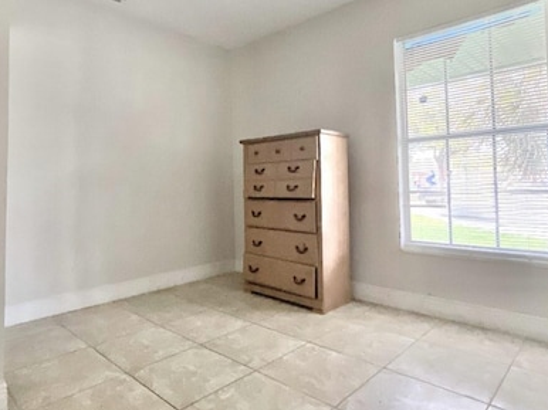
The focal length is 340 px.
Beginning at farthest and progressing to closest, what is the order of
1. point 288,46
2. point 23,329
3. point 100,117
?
point 288,46
point 100,117
point 23,329

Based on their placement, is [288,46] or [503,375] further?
[288,46]

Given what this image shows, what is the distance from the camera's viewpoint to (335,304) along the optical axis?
2.76 meters

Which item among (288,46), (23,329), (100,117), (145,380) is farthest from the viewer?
(288,46)

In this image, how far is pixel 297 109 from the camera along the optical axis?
3312mm

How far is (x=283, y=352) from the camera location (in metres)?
2.03

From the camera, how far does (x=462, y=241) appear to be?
8.27ft

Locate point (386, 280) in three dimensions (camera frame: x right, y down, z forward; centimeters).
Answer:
(86, 56, 284)

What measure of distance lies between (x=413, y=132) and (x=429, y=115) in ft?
0.53

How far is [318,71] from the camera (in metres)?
3.12

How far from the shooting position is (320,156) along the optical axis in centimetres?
260

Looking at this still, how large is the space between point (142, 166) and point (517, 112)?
2918 mm

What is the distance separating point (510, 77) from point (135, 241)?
123 inches

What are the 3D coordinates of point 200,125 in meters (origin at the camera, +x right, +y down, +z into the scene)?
(-0.80, -0.88, 3.60)

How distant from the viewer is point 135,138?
306cm

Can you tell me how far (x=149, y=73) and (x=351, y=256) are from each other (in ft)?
8.19

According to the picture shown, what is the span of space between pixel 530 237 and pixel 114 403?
96.5 inches

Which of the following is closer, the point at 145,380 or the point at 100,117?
the point at 145,380

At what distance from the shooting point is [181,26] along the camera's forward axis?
3.18 metres

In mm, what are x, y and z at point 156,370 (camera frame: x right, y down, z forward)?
(-602, 826, 1805)

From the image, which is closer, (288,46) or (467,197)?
(467,197)

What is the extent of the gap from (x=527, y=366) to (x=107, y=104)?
3.33 m

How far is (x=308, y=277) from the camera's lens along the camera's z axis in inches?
106
